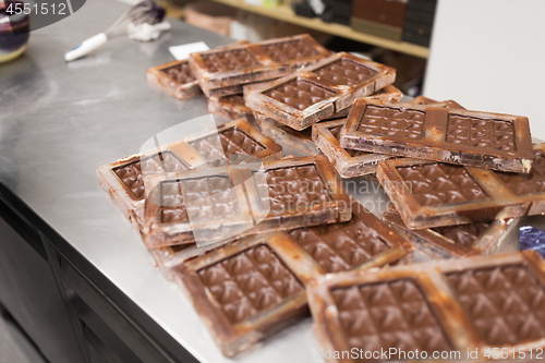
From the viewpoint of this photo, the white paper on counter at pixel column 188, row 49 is 1.37 meters away.
